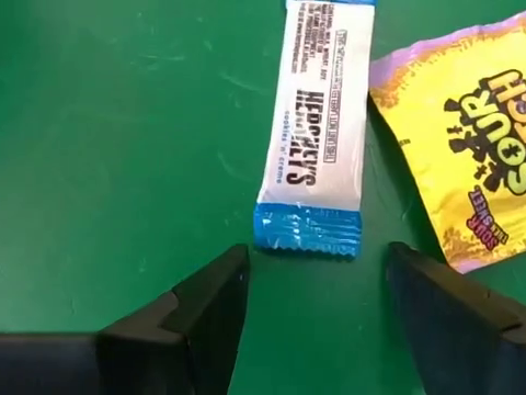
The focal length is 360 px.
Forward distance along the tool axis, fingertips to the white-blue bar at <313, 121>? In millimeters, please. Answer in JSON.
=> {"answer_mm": 14}
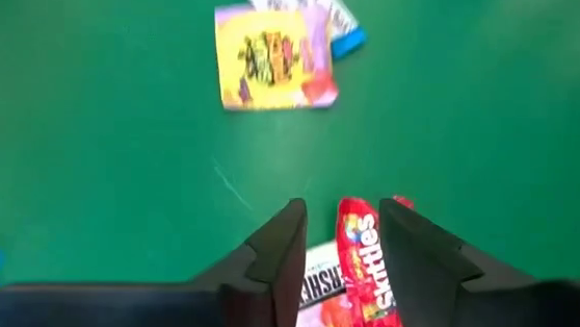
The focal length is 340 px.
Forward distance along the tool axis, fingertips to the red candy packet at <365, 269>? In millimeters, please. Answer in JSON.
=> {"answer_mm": 77}
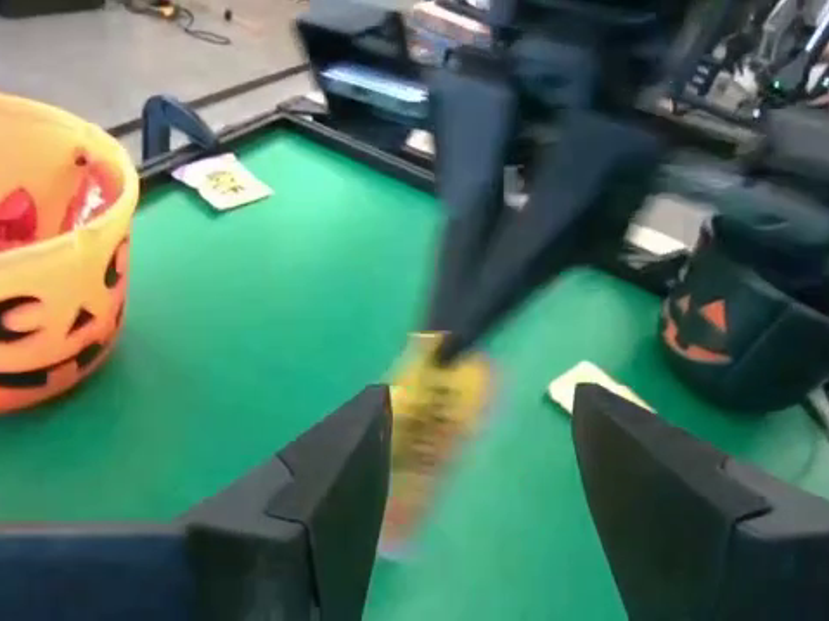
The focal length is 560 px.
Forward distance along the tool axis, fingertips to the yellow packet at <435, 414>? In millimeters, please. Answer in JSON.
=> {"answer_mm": 41}
